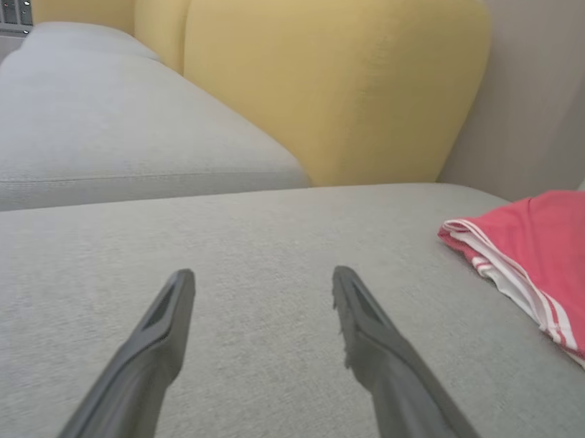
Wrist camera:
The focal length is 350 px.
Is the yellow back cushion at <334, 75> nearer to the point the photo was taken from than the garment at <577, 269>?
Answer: nope
